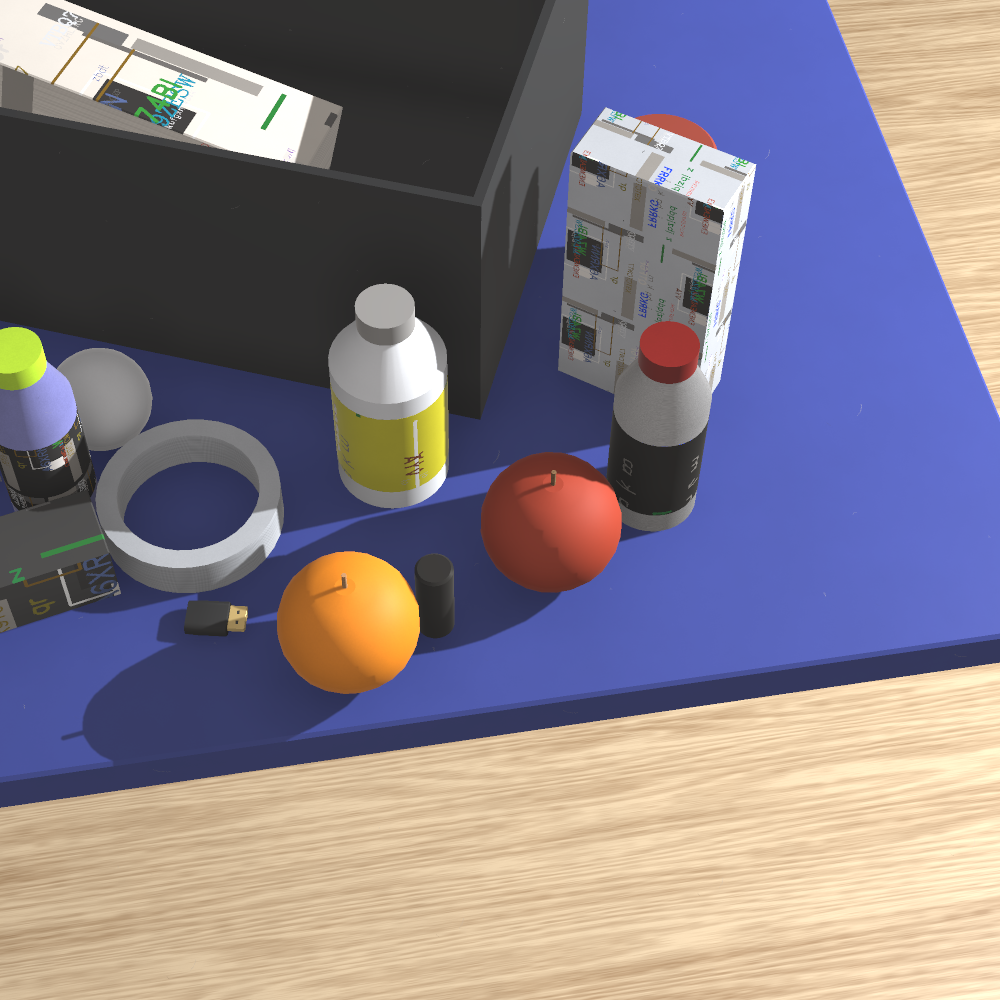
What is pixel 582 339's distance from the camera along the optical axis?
3.459 ft

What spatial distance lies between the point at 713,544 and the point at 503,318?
0.179m

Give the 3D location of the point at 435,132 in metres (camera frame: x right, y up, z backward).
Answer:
(-0.041, 0.234, -1.198)

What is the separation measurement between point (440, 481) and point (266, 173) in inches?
7.73

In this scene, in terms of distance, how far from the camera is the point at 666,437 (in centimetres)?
95.4

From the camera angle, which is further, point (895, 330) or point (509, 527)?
point (895, 330)

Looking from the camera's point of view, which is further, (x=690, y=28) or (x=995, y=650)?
(x=690, y=28)

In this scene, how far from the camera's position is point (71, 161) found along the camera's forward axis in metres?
0.977

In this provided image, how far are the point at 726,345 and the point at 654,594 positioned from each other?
0.594 feet

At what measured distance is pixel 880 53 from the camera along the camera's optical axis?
2.442m

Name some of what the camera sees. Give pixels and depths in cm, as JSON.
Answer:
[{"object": "ball", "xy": [108, 396], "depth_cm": 100.8}]

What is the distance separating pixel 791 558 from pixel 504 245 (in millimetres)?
230

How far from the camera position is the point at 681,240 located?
95.4cm

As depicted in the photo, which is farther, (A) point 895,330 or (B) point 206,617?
(A) point 895,330

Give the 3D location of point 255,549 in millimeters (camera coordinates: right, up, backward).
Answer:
(-129, -26, -993)

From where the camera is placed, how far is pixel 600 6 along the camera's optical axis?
127.5 centimetres

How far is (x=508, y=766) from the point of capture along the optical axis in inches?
72.05

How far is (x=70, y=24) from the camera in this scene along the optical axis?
1.061m
